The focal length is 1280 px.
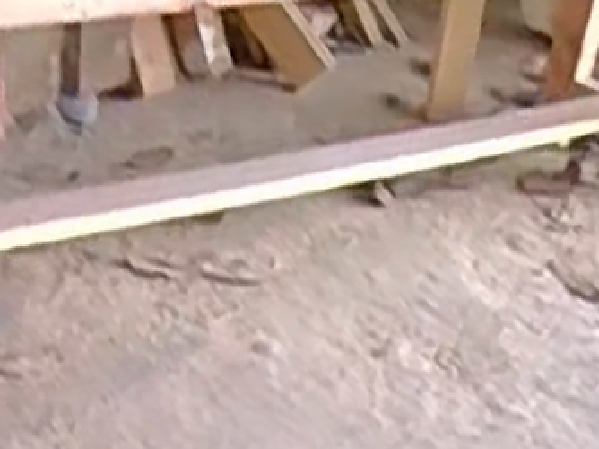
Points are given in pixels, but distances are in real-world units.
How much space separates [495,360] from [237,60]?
867mm

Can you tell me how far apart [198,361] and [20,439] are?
0.245 metres

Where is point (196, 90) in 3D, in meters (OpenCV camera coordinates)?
(-0.168, -0.217, 2.086)

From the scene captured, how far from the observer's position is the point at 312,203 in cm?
176.4

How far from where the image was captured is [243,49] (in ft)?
7.029

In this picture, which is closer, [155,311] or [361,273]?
[155,311]

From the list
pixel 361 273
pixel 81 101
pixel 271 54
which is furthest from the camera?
pixel 271 54

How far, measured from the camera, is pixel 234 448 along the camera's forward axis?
49.63 inches

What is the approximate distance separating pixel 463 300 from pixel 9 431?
0.630 meters

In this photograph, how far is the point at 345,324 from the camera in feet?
4.987

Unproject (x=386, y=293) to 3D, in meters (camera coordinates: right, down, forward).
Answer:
(0.110, 0.088, 1.627)

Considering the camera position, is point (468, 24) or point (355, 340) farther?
point (468, 24)

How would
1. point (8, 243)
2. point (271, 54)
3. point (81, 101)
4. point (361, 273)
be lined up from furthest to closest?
1. point (271, 54)
2. point (81, 101)
3. point (361, 273)
4. point (8, 243)

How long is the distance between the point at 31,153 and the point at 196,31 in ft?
1.233

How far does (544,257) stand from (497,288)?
0.468ft

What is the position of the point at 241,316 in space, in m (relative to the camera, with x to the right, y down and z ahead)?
(-0.069, 0.109, 1.497)

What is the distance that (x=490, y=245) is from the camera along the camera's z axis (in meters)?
1.775

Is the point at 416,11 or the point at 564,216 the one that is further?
the point at 416,11

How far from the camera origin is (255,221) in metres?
1.701

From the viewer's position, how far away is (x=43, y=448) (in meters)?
1.203

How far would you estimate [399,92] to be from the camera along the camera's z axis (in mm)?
2254

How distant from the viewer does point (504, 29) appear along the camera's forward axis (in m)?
2.482

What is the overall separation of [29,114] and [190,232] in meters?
0.327
